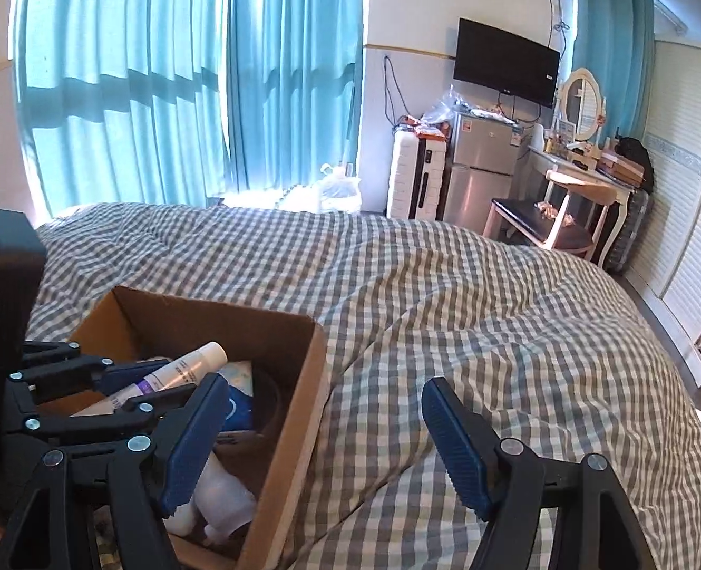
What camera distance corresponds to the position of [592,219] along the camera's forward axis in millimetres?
1876

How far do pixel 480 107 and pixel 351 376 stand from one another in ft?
6.754

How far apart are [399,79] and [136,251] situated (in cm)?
192.4

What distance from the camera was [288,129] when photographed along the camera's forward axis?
207.4cm

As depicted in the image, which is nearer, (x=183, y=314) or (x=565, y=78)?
(x=183, y=314)

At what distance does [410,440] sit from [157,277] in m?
0.401

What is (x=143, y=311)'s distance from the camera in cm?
26.9

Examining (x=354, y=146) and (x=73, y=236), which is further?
(x=354, y=146)

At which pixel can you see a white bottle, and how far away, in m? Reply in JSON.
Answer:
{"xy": [222, 501], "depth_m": 0.183}

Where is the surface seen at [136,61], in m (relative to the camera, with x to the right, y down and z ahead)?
(-0.889, -0.975, 0.918)

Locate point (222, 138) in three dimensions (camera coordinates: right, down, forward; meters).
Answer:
(-0.875, -1.034, 1.983)

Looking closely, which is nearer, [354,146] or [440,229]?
[440,229]

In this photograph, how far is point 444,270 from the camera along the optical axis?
0.472 meters

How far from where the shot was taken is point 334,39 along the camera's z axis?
170.1 centimetres

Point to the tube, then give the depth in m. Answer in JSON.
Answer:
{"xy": [169, 375], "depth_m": 0.170}

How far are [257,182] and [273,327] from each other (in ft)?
7.539

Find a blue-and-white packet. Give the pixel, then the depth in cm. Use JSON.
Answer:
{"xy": [237, 396], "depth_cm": 24.4}

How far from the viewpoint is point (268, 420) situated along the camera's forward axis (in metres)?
0.249

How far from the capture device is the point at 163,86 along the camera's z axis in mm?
1159

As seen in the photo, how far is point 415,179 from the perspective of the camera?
1739 mm
